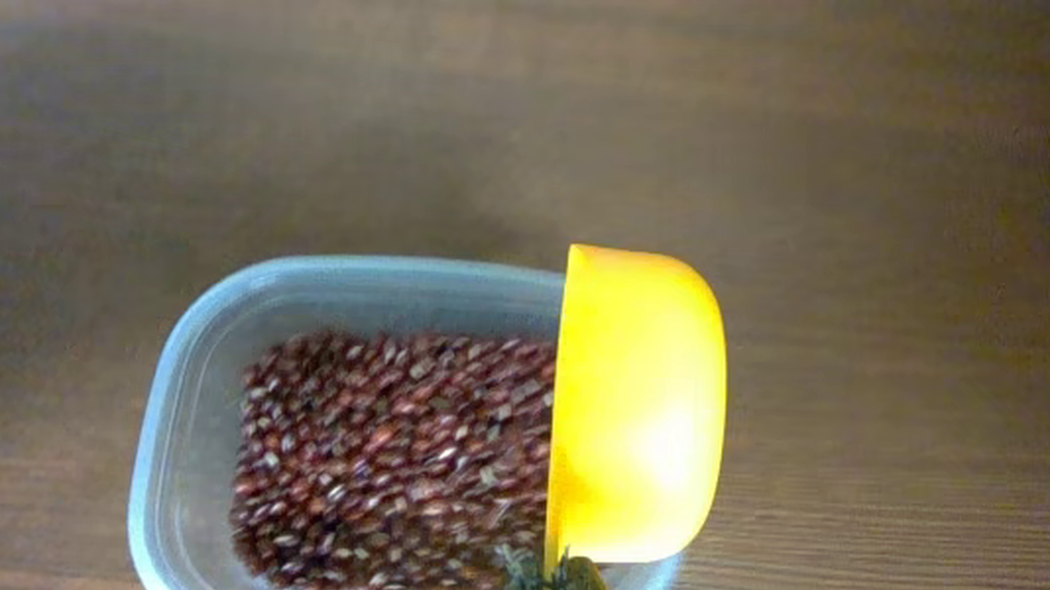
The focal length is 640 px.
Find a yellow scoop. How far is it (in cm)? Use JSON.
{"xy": [638, 390], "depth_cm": 10.6}
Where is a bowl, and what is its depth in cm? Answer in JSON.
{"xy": [354, 294], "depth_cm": 21.1}
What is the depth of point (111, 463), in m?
0.244
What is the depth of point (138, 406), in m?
0.252
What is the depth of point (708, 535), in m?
0.267
